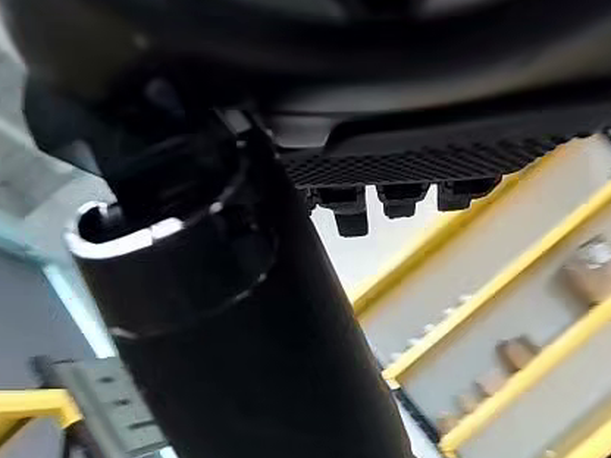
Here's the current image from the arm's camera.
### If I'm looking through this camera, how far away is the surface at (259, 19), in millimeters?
48 mm

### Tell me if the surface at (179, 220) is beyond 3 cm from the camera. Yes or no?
yes

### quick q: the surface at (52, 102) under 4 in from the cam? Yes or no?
yes

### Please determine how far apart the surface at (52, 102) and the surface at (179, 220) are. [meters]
0.020 m

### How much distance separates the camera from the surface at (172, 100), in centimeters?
5.4 cm

